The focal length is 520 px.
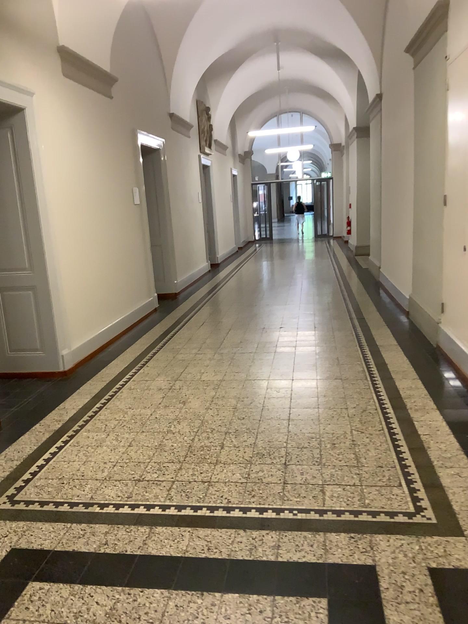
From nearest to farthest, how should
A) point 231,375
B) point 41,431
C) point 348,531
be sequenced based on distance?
point 348,531, point 41,431, point 231,375

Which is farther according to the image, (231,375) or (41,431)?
(231,375)

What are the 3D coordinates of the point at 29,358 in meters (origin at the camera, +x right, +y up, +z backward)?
(-1.90, -0.44, -4.78)

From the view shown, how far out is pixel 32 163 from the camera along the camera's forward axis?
4438mm

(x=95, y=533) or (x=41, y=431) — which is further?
(x=41, y=431)

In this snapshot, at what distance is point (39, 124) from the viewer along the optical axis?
4.57 m

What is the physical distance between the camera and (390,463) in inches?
114

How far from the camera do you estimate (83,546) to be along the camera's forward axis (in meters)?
2.32

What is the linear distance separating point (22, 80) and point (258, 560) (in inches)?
166

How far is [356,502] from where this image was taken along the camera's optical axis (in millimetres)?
2545

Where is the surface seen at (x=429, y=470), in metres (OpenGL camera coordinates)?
(1.04, -0.86, -2.79)

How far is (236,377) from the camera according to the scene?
443cm

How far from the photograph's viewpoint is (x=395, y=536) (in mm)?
2271

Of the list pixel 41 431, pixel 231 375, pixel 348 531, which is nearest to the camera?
pixel 348 531

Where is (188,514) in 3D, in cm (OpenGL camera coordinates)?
(-23, -99, -252)

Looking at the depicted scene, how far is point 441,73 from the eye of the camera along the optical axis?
14.9 ft

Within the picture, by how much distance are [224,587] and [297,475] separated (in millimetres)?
906

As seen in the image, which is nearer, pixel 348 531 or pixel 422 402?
pixel 348 531

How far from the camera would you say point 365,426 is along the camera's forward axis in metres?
3.36

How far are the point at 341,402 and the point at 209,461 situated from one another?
3.94 feet

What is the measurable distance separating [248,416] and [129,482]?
1053 mm

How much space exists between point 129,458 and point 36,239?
91.8 inches

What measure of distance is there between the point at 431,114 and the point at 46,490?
446 centimetres
